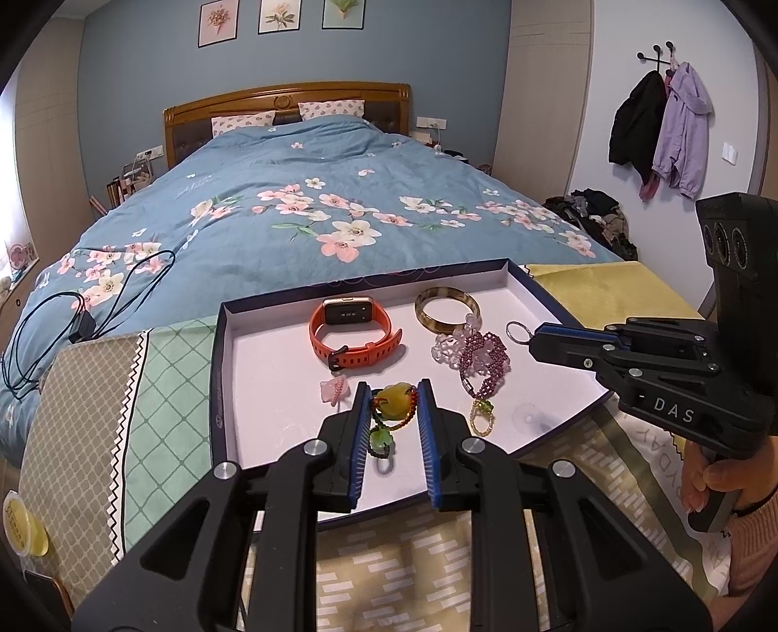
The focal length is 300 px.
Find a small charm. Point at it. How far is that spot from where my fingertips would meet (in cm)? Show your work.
Where the fingertips would meet: pixel (391, 391), depth ≈ 13.1 cm
Small charm: pixel (336, 389), depth ≈ 20.0 cm
Ahead = object depth - fingertip depth = 20.0 - 13.1 = 6.9 cm
Right of the fingertips ≈ -3.9 cm
Down from the fingertips ≈ 1.8 cm
Distance = sqrt(ahead^2 + right^2 + down^2) = sqrt(6.9^2 + (-3.9)^2 + 1.8^2) = 8.1 cm
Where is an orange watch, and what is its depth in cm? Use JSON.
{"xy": [349, 310], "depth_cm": 25.1}
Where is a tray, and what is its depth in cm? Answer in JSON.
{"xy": [266, 369], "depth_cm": 21.5}
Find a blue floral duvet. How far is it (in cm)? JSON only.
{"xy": [249, 227], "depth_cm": 49.4}
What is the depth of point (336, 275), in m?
0.446
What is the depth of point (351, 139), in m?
1.465
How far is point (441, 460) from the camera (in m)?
0.077
